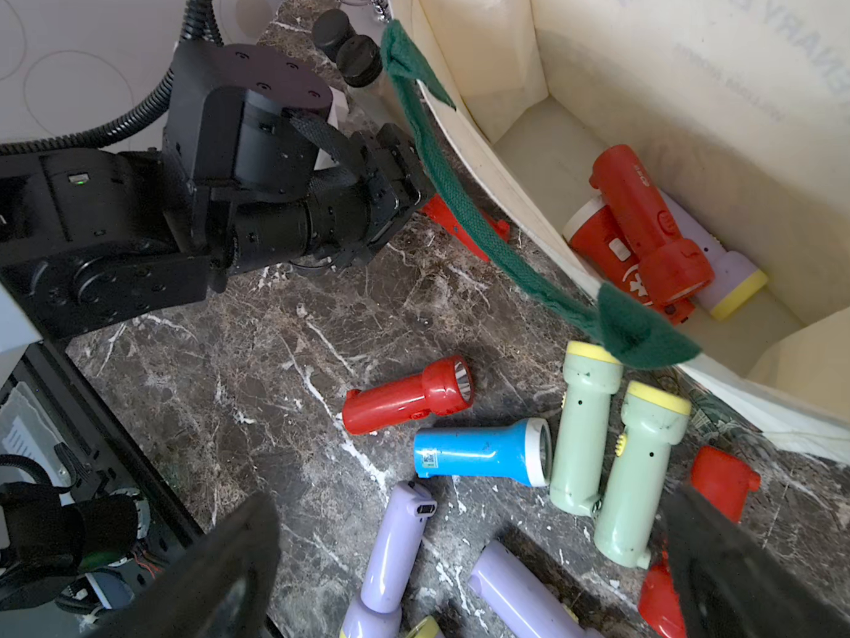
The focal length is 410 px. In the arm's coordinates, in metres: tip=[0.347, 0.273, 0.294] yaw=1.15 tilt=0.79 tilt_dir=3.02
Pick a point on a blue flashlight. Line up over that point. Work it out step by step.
Blue flashlight: at (507, 450)
Where the gripper would land: (563, 439)
Gap right in the picture ≈ -0.043 m
Gap up in the picture ≈ -0.008 m
Picture right, in the arm's axes = (cos(yaw), sin(yaw)) = (cos(1.15), sin(1.15)) = (0.408, 0.913)
Picture up, in the arm's axes = (-sin(yaw), cos(yaw)) = (-0.913, 0.408)
Move = gap right · picture right + gap up · picture up = -0.043 · (0.408, 0.913) + (-0.008) · (-0.913, 0.408) = (-0.010, -0.043) m
New position = tip + move = (0.347, 0.273) + (-0.010, -0.043) = (0.337, 0.230) m
Distance to move = √((-0.010)² + (-0.043)²) = 0.044 m
Lined up before the move (within 0.02 m)? 0.044 ≥ 0.02, so no
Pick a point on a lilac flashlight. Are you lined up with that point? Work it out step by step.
Lilac flashlight: at (507, 586)
Where the gripper would land: (563, 439)
Gap right in the picture ≈ -0.047 m
Gap up in the picture ≈ -0.099 m
Picture right, in the arm's axes = (cos(yaw), sin(yaw)) = (cos(1.15), sin(1.15)) = (0.408, 0.913)
Picture up, in the arm's axes = (-sin(yaw), cos(yaw)) = (-0.913, 0.408)
Move = gap right · picture right + gap up · picture up = -0.047 · (0.408, 0.913) + (-0.099) · (-0.913, 0.408) = (0.071, -0.083) m
New position = tip + move = (0.347, 0.273) + (0.071, -0.083) = (0.418, 0.190) m
Distance to move = √(0.071² + (-0.083)²) = 0.109 m
Lined up (within 0.02 m)? 0.109 ≥ 0.02, so no
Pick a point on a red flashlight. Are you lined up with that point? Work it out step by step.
Red flashlight: at (438, 391)
Where the gripper would land: (563, 439)
Gap right in the picture ≈ -0.102 m
Gap up in the picture ≈ 0.033 m
Picture right, in the arm's axes = (cos(yaw), sin(yaw)) = (cos(1.15), sin(1.15)) = (0.408, 0.913)
Picture up, in the arm's axes = (-sin(yaw), cos(yaw)) = (-0.913, 0.408)
Move = gap right · picture right + gap up · picture up = -0.102 · (0.408, 0.913) + 0.033 · (-0.913, 0.408) = (-0.072, -0.080) m
New position = tip + move = (0.347, 0.273) + (-0.072, -0.080) = (0.275, 0.193) m
Distance to move = √((-0.072)² + (-0.080)²) = 0.108 m
Lined up (within 0.02 m)? 0.108 ≥ 0.02, so no
